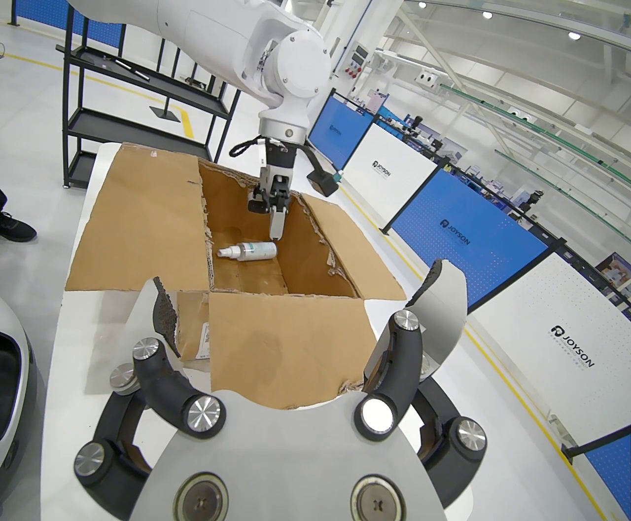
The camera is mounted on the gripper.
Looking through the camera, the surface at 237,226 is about 582 millimetres away.
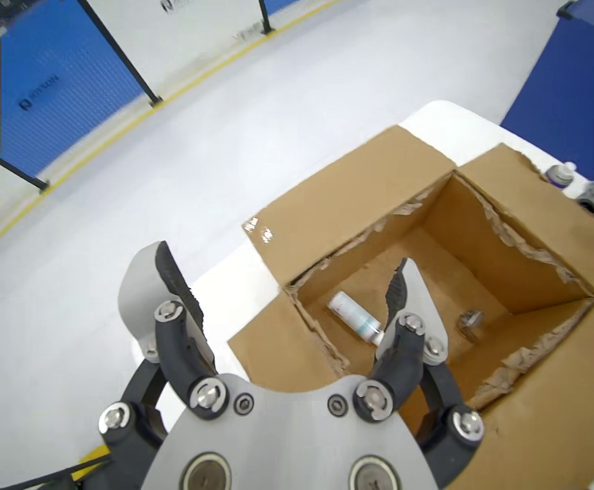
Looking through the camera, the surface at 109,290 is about 1438 millimetres away.
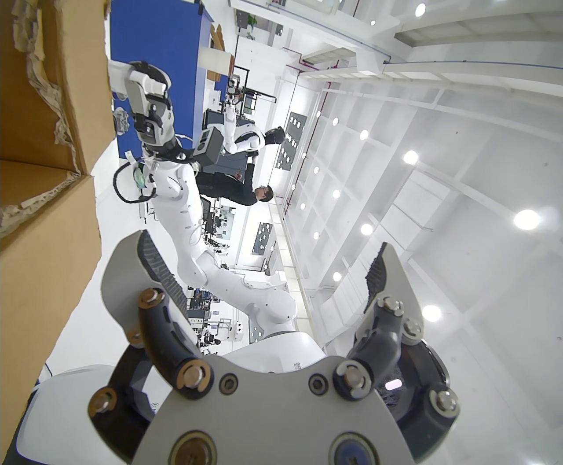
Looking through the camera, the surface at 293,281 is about 8976 millimetres away.
